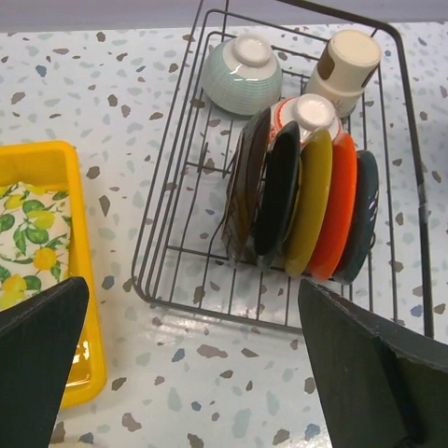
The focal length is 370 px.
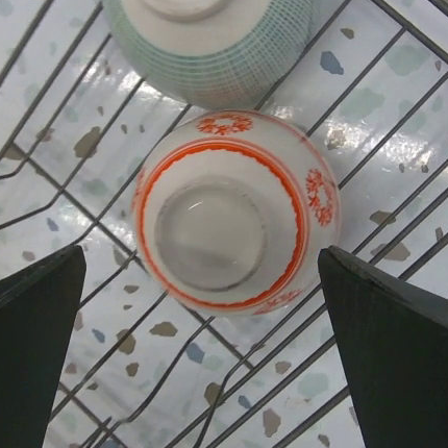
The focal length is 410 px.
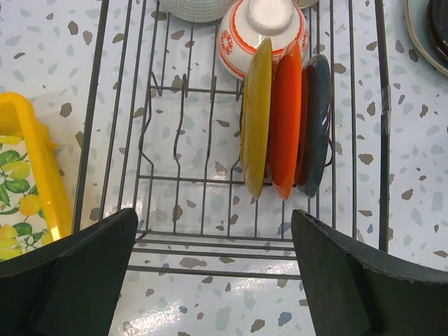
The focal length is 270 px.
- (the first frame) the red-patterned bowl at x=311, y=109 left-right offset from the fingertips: 12.4 cm right
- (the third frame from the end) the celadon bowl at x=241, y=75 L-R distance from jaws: 4.6 cm right
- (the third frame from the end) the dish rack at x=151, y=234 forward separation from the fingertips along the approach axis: 18.5 cm
